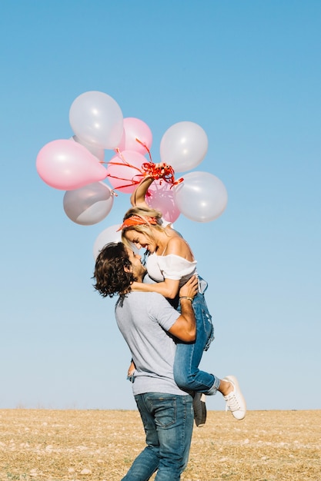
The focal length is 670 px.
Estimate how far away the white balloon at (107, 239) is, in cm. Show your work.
Endpoints: (119, 224), (94, 259)
True size ≈ 44.0 cm
Size in pixels = √((119 − 94)² + (259 − 224)²) = 43 px
Distance from the camera = focal length × true size ÷ size in pixels = 670 × 44.0 ÷ 43 = 685.6 cm
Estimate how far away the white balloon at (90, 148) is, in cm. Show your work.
Endpoints: (72, 136), (103, 160)
True size ≈ 43.7 cm
Size in pixels = √((103 − 72)² + (160 − 136)²) = 39 px
Distance from the camera = focal length × true size ÷ size in pixels = 670 × 43.7 ÷ 39 = 750.7 cm
